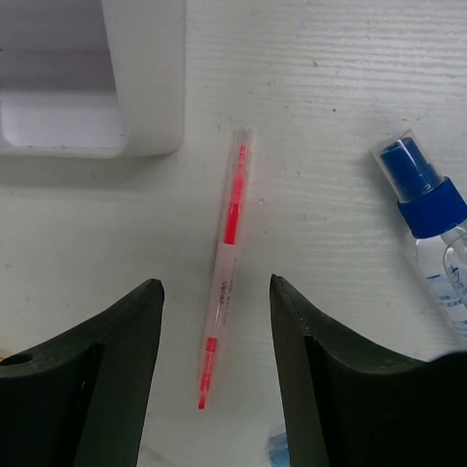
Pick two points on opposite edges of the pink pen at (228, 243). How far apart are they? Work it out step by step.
Real span ≈ 14.5 cm
Edges: (201, 409), (247, 130)
Span in the image = sqrt((247 - 201)^2 + (409 - 130)^2) = 283 px
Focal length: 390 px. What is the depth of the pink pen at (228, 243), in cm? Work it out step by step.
Distance = focal length * real span / span in the image = 390 * 14.5 / 283 = 20.0 cm
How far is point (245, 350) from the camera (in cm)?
19.7
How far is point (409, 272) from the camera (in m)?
0.177
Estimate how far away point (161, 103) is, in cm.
13.5
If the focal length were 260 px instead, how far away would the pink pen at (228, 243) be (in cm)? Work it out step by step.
Distance = focal length * real span / span in the image = 260 * 14.5 / 283 = 13.3 cm
